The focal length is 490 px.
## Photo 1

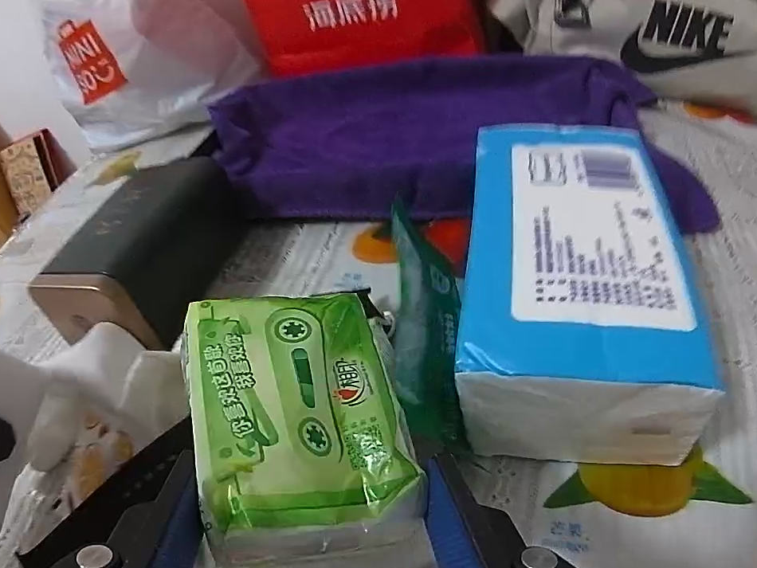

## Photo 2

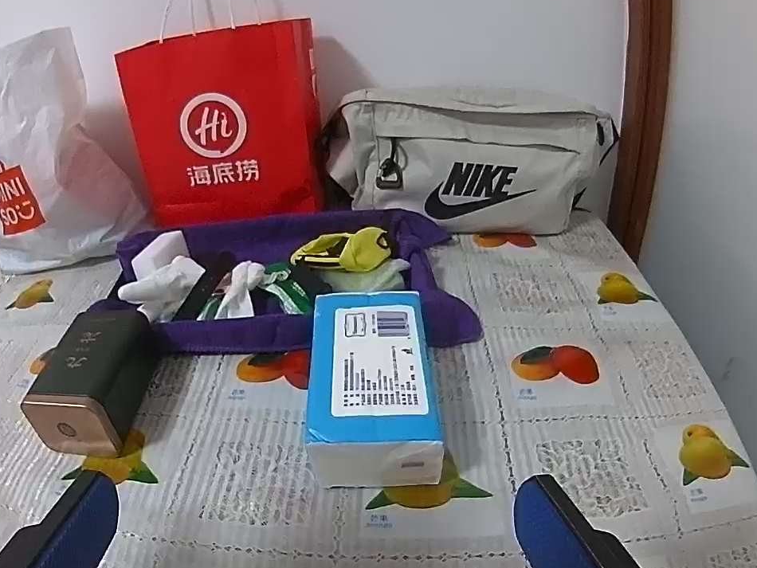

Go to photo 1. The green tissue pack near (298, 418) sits 11.6 centimeters from the camera.
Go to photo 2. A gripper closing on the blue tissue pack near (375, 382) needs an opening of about 8.9 centimeters.
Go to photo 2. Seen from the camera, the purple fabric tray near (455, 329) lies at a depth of 44.5 centimeters.
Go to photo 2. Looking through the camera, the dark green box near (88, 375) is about 36.2 centimeters away.
